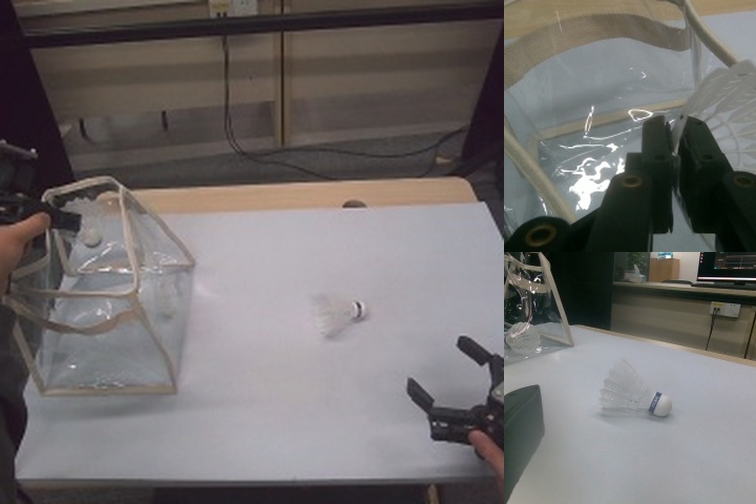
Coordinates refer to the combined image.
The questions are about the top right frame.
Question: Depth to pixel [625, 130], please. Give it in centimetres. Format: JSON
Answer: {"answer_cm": 33.0}

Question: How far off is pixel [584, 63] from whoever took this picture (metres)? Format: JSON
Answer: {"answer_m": 0.334}

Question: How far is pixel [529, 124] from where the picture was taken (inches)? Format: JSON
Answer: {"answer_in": 12.5}

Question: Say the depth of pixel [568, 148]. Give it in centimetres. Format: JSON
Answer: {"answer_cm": 31.7}

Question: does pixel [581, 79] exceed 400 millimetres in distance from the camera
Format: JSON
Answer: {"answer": false}

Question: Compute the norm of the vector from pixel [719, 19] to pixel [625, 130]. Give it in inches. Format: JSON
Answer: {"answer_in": 9.3}

